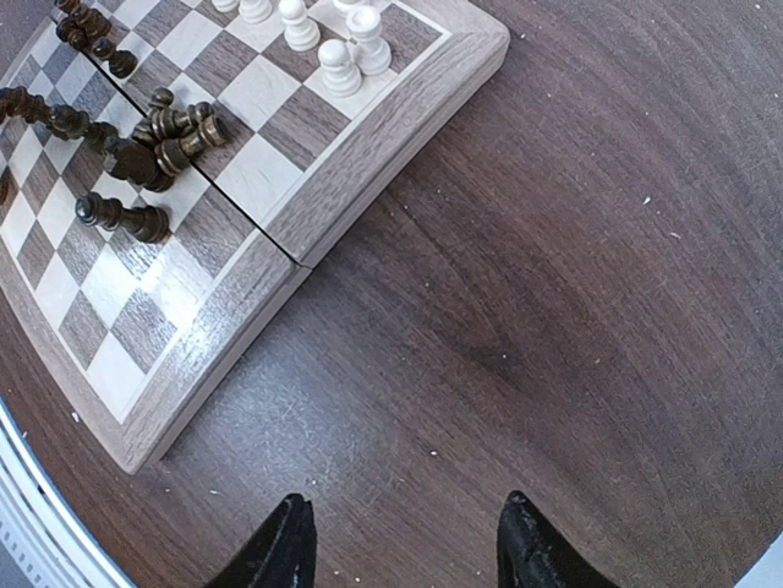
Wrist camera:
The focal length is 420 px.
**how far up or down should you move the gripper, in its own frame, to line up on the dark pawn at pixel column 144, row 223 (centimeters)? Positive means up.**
5

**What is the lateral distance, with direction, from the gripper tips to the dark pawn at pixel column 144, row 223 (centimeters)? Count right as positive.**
-11

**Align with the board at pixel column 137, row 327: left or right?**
left

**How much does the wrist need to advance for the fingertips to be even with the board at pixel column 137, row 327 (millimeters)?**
83

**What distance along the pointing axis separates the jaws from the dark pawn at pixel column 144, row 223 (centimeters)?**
9

